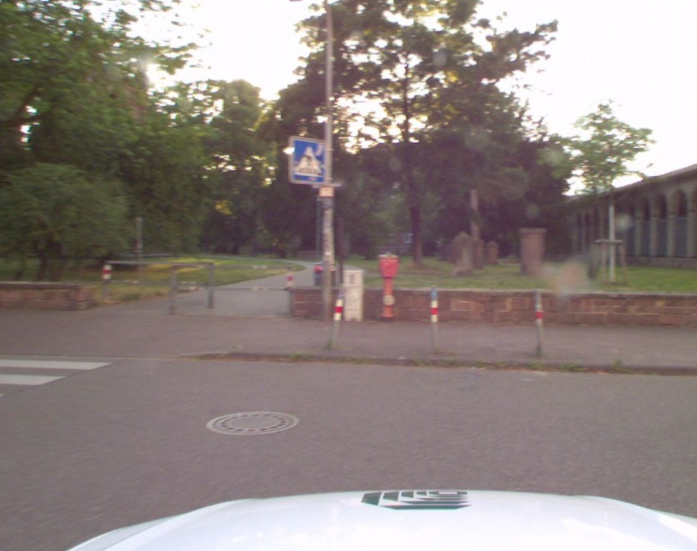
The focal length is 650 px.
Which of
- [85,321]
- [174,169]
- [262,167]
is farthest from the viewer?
[262,167]

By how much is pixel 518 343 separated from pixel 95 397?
6.11 m

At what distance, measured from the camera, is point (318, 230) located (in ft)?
180

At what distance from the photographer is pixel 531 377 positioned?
26.4 feet

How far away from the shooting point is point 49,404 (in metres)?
6.90

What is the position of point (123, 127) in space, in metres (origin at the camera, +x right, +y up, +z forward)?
(-7.12, 4.70, 21.37)

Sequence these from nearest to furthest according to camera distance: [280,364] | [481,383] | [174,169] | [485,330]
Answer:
1. [481,383]
2. [280,364]
3. [485,330]
4. [174,169]

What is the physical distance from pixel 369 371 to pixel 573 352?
3.15 m

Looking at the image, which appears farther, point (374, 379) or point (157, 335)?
point (157, 335)

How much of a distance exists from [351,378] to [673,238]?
3706 cm

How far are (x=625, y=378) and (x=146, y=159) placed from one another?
2056 cm

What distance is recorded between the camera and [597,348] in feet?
31.3

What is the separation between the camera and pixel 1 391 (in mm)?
7597

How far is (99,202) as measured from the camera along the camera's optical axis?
15.9 m

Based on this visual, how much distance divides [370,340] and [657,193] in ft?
123

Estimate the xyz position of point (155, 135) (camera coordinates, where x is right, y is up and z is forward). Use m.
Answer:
(-7.28, 5.34, 25.57)

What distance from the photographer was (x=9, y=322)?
12.6 m

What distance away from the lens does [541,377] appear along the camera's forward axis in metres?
8.09

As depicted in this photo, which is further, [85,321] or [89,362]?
[85,321]

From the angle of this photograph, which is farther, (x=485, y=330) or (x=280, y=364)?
(x=485, y=330)

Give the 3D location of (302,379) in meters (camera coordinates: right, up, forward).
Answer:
(-0.51, -1.24, 7.98)

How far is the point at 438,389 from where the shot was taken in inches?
287

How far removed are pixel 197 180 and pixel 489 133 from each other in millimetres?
13841
